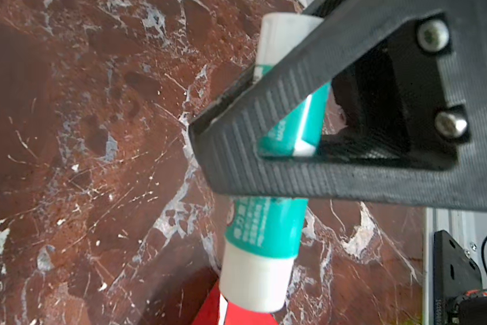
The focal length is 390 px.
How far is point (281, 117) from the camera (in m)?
0.10
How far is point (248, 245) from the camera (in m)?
0.11
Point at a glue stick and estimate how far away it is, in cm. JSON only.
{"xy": [267, 223], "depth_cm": 11.0}
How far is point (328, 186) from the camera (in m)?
0.10
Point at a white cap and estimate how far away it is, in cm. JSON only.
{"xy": [256, 276], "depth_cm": 11.3}
